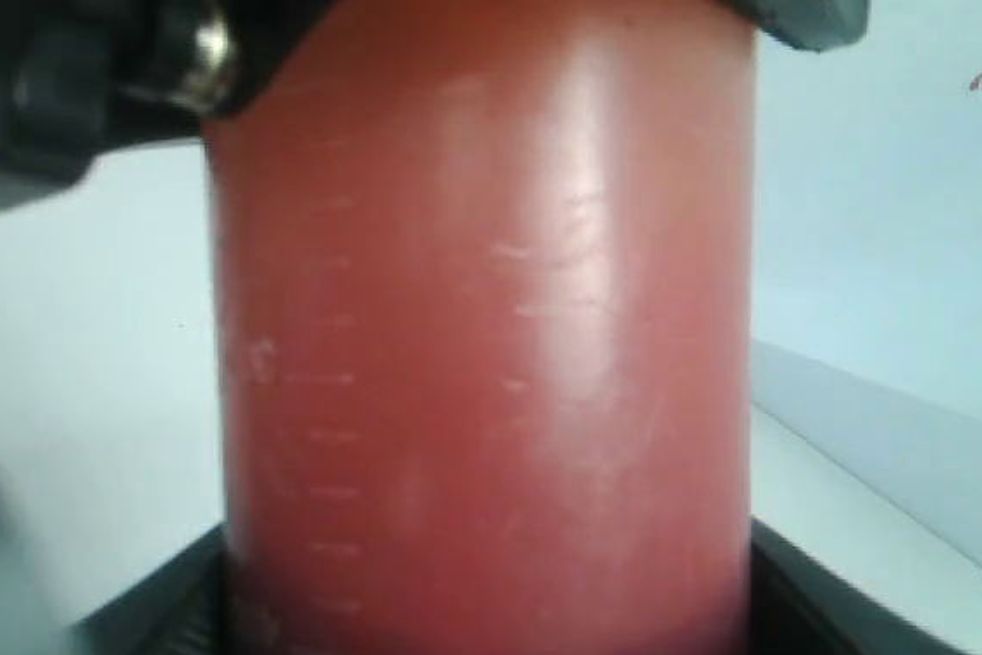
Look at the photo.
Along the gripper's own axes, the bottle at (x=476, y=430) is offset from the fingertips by 0.2 centimetres to the left, 4.2 centimetres up and 2.9 centimetres back.
